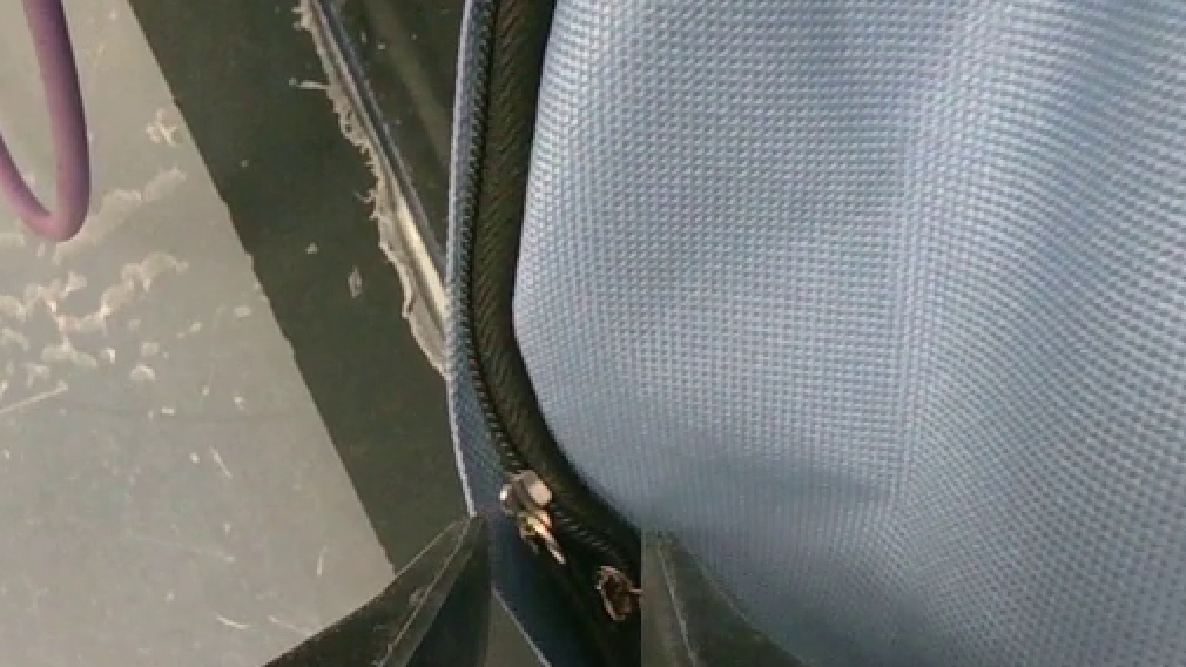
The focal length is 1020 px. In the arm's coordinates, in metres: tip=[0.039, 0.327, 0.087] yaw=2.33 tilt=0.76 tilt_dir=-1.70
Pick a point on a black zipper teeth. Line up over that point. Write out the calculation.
Black zipper teeth: at (593, 529)
Going straight down, the gripper lands at: (561, 548)
Gap right in the image ≈ 0.006 m
Gap up in the image ≈ 0.004 m
Image right, in the arm's axes = (cos(yaw), sin(yaw)) = (cos(2.33), sin(2.33)) = (-0.688, 0.725)
Image up, in the arm's axes = (-sin(yaw), cos(yaw)) = (-0.725, -0.688)
Move = gap right × image right + gap up × image up = 0.006 × (-0.688, 0.725) + 0.004 × (-0.725, -0.688) = (-0.007, 0.002) m
Target = tip + move = (0.039, 0.327) + (-0.007, 0.002) = (0.032, 0.329) m
Distance to move = √((-0.007)² + 0.002²) = 0.007 m
Already lined up (within 0.02 m)? 0.007 < 0.02, so yes
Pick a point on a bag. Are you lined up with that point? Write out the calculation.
Bag: at (1015, 189)
Going straight down, the gripper lands at: (561, 548)
Gap right in the image ≈ 0.058 m
Gap up in the image ≈ 0.054 m
Image right, in the arm's axes = (cos(yaw), sin(yaw)) = (cos(2.33), sin(2.33)) = (-0.688, 0.725)
Image up, in the arm's axes = (-sin(yaw), cos(yaw)) = (-0.725, -0.688)
Move = gap right × image right + gap up × image up = 0.058 × (-0.688, 0.725) + 0.054 × (-0.725, -0.688) = (-0.079, 0.005) m
Target = tip + move = (0.039, 0.327) + (-0.079, 0.005) = (-0.040, 0.332) m
Distance to move = √((-0.079)² + 0.005²) = 0.079 m
Lined up (within 0.02 m)? 0.079 ≥ 0.02, so no
